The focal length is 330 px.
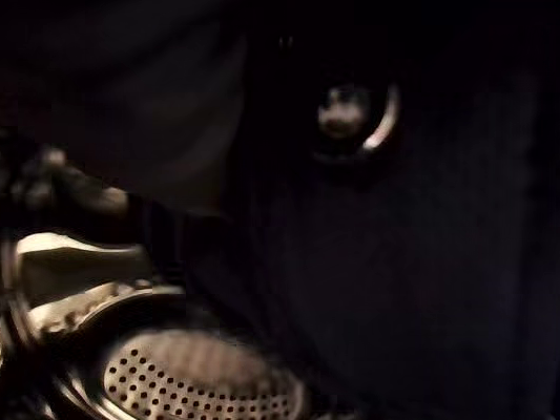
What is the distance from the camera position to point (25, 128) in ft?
0.239

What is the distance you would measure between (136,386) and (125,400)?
0.69 inches

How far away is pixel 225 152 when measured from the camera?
0.083 m

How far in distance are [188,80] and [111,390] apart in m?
0.429

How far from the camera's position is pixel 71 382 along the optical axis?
35.4 centimetres

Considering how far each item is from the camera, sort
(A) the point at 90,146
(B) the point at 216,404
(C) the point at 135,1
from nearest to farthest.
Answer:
(C) the point at 135,1
(A) the point at 90,146
(B) the point at 216,404

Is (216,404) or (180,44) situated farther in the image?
(216,404)

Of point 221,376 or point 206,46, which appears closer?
point 206,46

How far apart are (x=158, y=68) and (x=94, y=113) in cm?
1.7

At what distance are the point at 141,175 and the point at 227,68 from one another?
0.106ft

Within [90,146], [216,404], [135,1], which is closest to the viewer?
[135,1]

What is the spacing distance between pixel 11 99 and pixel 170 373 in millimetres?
417

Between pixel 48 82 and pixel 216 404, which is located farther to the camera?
pixel 216 404

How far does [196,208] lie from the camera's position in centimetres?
8.8

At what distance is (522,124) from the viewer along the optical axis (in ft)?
0.225

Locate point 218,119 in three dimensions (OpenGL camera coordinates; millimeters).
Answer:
(-14, 21, -76)

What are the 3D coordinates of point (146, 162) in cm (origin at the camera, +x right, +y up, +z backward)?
(-3.1, 1.1, -7.8)

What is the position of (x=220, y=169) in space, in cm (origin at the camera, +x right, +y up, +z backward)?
(-1.5, 1.0, -8.4)

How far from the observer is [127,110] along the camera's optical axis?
0.067 m

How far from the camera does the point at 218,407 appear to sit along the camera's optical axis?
40.2 cm

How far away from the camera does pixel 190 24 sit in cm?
6.0

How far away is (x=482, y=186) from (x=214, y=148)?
6.1cm

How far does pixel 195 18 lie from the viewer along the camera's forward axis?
5.9 centimetres
